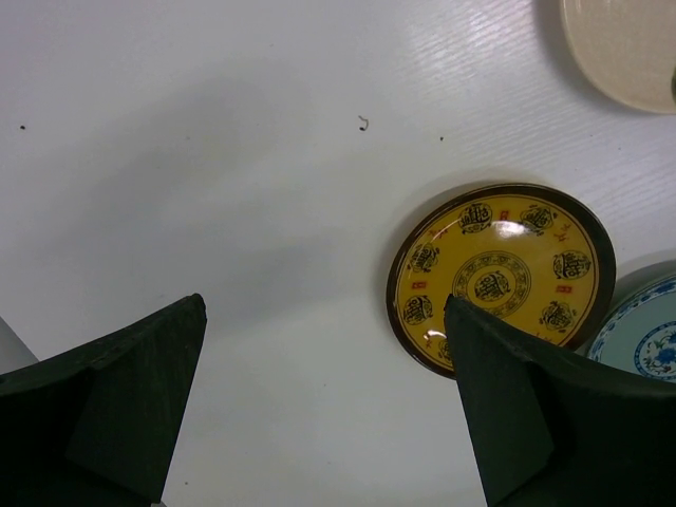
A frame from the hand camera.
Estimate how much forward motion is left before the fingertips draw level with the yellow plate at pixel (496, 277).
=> 3.5 inches
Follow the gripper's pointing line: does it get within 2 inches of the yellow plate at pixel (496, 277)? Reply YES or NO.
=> NO
